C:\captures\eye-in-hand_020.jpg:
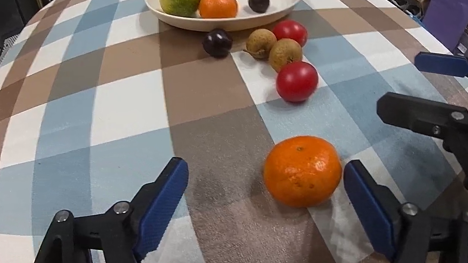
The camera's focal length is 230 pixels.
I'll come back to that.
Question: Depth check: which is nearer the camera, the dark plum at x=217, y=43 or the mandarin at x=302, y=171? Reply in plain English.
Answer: For the dark plum at x=217, y=43 versus the mandarin at x=302, y=171, closer to the camera is the mandarin.

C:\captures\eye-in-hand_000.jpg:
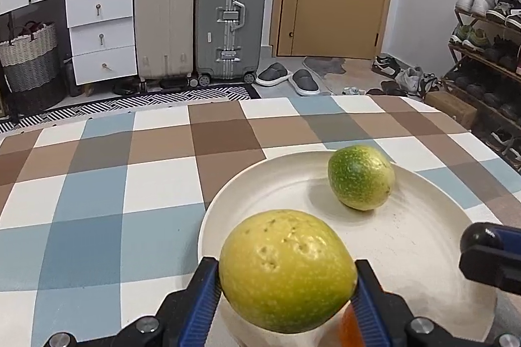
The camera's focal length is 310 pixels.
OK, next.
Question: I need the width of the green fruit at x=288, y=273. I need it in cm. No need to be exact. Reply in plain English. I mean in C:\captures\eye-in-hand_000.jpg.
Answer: Width-wise, the green fruit at x=288, y=273 comes in at 5 centimetres.

